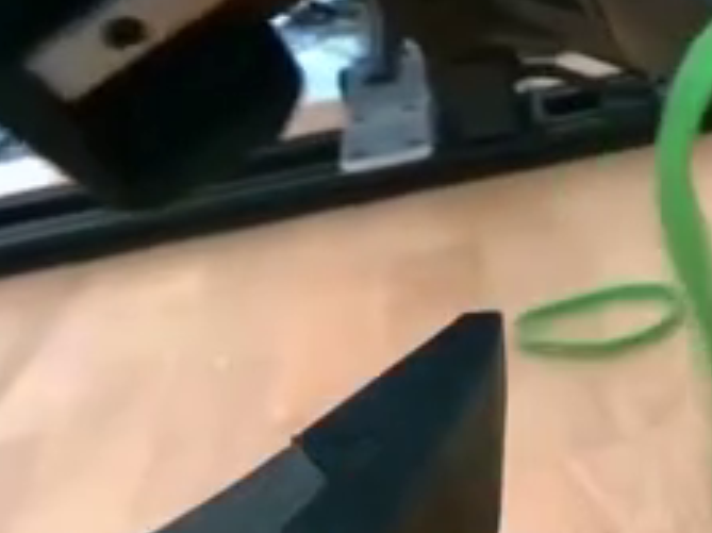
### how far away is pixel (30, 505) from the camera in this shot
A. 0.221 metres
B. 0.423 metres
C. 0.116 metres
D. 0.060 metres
B

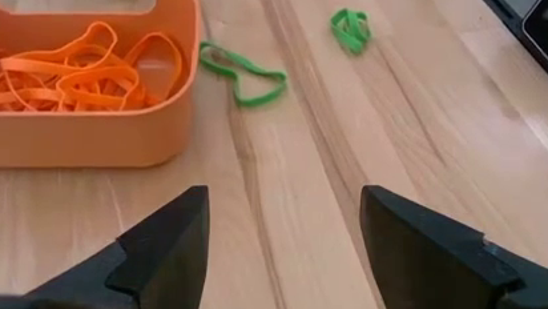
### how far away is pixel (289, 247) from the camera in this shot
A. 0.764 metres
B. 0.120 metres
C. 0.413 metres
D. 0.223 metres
D

